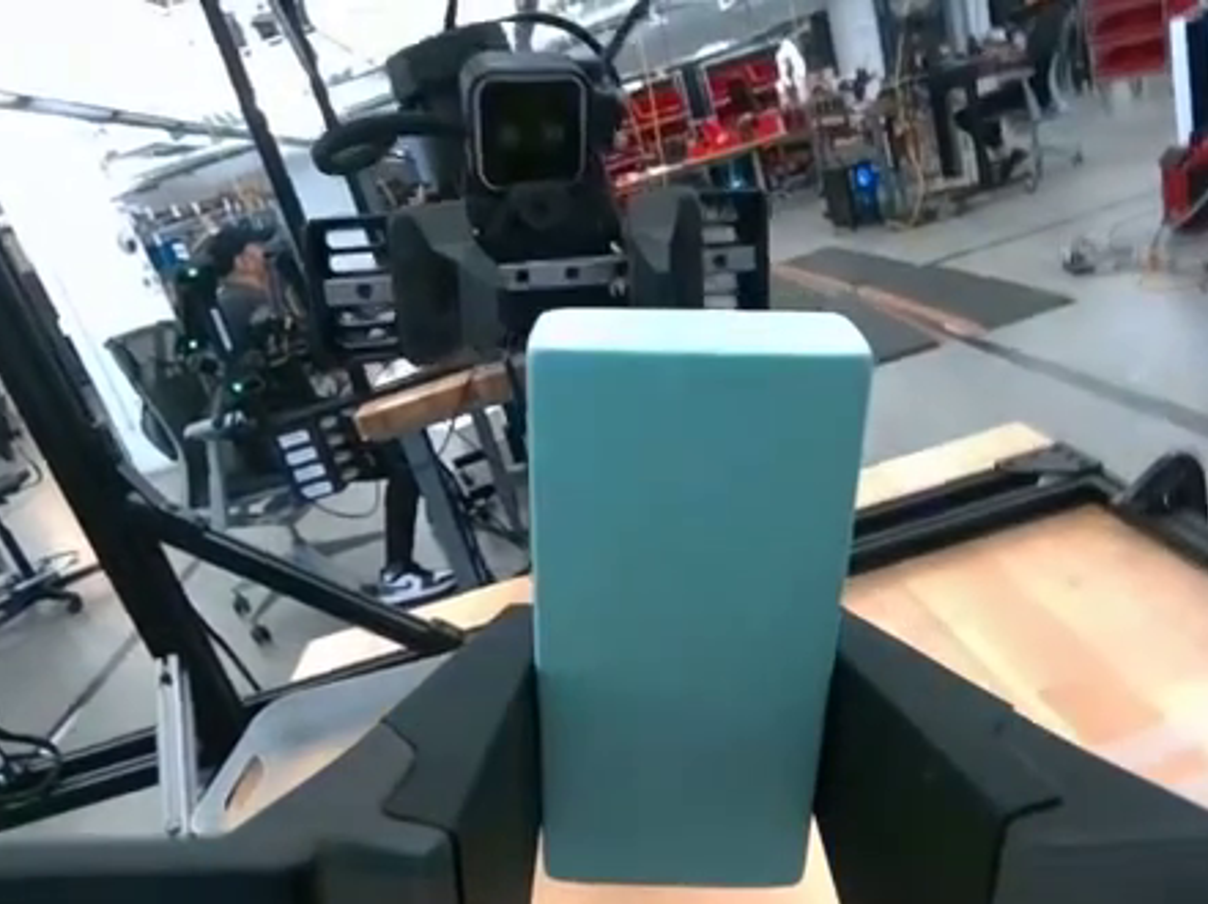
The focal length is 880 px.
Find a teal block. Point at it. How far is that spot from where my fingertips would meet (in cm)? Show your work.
Where the fingertips would meet: pixel (676, 633), depth ≈ 10.9 cm
Teal block: pixel (697, 587), depth ≈ 8.7 cm
Forward = object depth - fingertip depth = 8.7 - 10.9 = -2.2 cm
Right of the fingertips ≈ 0.0 cm
Down from the fingertips ≈ -0.8 cm
Distance = √(forward² + right² + down²) = √((-2.2)² + 0.0² + (-0.8)²) = 2.3 cm
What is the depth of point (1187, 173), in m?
3.919
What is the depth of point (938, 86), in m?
5.682
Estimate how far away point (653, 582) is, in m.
0.086
